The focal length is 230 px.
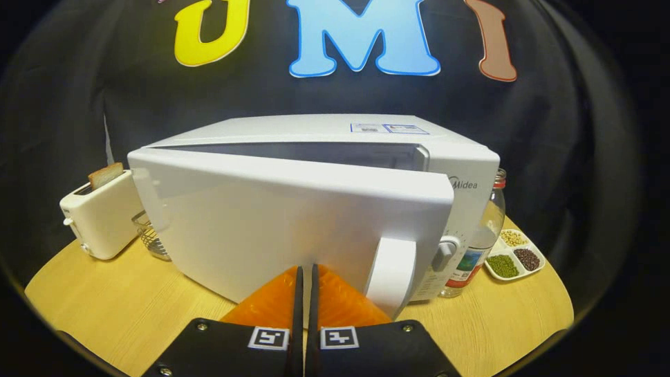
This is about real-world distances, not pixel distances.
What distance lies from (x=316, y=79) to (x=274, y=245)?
1.502ft

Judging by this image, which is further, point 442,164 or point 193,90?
point 193,90

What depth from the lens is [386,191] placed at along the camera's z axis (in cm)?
11.0

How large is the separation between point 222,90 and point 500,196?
638 mm

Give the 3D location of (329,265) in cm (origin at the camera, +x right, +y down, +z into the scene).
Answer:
(-0.3, 5.9, 14.3)

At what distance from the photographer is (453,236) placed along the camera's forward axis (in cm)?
19.1

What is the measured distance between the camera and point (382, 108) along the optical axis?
47.5cm

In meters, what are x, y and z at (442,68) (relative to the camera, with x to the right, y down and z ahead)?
(0.256, -0.310, 0.408)

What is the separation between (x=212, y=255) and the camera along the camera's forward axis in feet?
0.637

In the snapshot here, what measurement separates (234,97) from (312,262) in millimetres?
538

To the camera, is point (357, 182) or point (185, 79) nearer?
point (357, 182)

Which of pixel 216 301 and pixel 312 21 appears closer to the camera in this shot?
pixel 216 301

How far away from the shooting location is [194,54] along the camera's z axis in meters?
0.440

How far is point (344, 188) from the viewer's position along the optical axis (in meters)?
0.114

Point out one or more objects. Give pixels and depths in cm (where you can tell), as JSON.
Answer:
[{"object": "handle", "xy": [391, 274], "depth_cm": 10.5}, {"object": "microwave", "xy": [348, 150], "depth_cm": 18.1}, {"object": "bottle", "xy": [480, 243], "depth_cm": 21.5}, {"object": "toaster", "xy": [100, 213]}]

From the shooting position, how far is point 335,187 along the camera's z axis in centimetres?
11.5

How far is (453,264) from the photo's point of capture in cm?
21.5

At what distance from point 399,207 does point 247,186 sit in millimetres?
90
